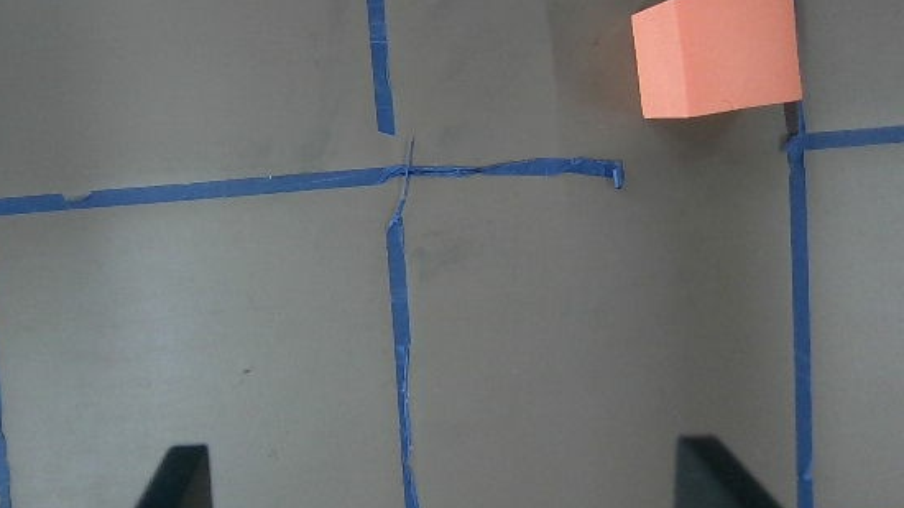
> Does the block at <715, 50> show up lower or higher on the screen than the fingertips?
higher
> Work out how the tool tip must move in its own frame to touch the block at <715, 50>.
15.2 centimetres to the right / 10.1 centimetres up / 23.2 centimetres forward
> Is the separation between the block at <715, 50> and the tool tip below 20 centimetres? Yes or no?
no
